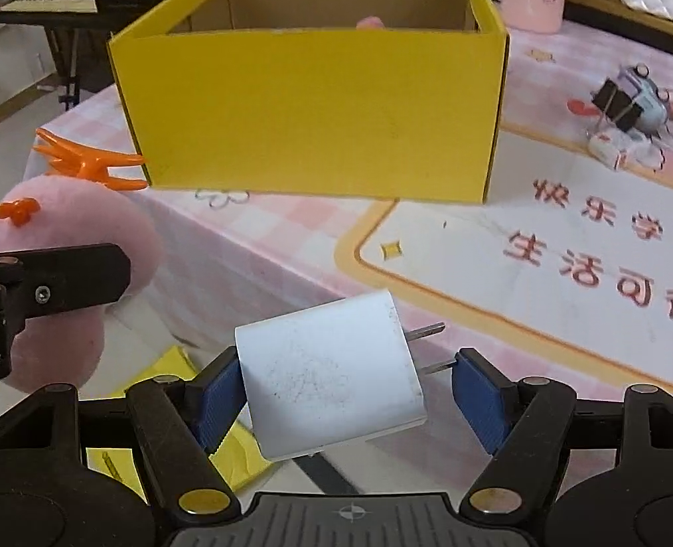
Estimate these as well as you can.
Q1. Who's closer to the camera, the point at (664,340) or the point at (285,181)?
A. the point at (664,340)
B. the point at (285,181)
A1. A

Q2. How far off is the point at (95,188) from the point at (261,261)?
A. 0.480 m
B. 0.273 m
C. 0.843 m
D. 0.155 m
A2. D

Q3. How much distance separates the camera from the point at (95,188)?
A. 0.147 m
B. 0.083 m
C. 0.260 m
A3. A

